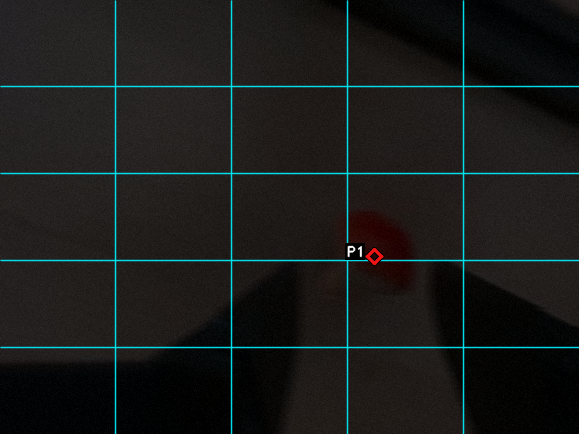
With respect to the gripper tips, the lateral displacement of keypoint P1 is 0.5cm right.
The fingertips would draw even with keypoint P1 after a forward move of 1.5cm.
